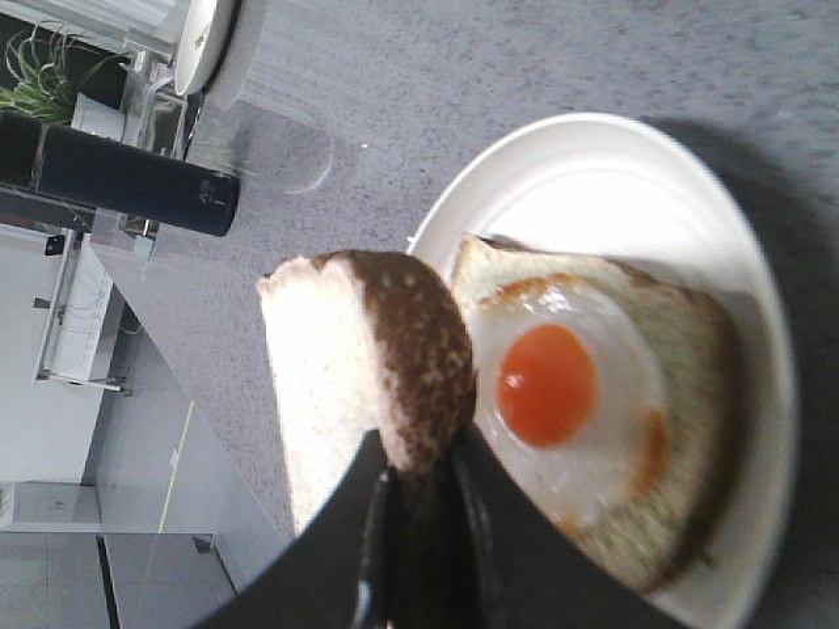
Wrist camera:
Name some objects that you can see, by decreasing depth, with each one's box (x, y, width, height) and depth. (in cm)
1. black cylinder: [26, 124, 213, 112]; 61.6 cm
2. white plate: [409, 114, 388, 515]; 24.0 cm
3. fried egg: [468, 274, 201, 261]; 20.3 cm
4. toasted bread slice: [451, 236, 291, 355]; 18.4 cm
5. toasted bread slice: [257, 252, 218, 280]; 11.3 cm

